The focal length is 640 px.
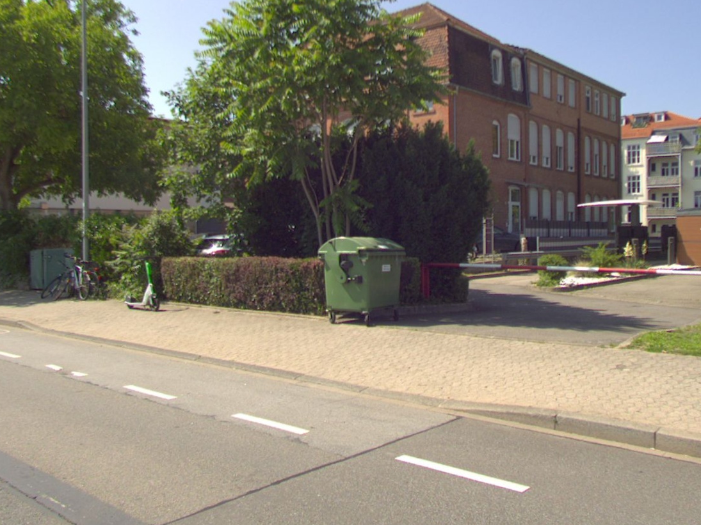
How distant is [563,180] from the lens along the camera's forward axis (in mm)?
44561

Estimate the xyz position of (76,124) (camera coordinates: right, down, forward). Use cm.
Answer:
(-886, -437, 2069)

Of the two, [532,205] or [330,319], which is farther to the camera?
[532,205]

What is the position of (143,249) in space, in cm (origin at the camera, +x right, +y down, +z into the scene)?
(-499, -30, 1554)

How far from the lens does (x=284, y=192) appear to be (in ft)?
49.2

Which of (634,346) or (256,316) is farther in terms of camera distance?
(256,316)

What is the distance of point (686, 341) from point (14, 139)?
2041 cm

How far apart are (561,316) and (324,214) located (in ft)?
18.1

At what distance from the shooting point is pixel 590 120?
47.5 metres

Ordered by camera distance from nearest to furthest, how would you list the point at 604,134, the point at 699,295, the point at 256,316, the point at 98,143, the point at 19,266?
the point at 256,316 → the point at 699,295 → the point at 19,266 → the point at 98,143 → the point at 604,134

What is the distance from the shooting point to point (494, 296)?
18.1 meters

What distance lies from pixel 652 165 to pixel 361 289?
258 feet

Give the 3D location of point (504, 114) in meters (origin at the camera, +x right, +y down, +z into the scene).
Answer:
(9.27, -8.64, 37.83)

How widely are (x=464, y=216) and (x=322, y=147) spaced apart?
344cm

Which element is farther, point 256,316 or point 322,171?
point 322,171

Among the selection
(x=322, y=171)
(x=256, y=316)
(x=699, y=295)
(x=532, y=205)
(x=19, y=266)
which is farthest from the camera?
(x=532, y=205)

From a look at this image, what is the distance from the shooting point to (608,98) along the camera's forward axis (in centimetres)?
5040

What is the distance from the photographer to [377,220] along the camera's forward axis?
44.6 ft

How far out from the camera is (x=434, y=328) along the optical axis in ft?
33.3

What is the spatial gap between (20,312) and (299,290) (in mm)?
7632

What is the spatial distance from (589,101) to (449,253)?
39219 mm

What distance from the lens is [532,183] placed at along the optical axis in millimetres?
40938

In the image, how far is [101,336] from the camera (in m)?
11.5
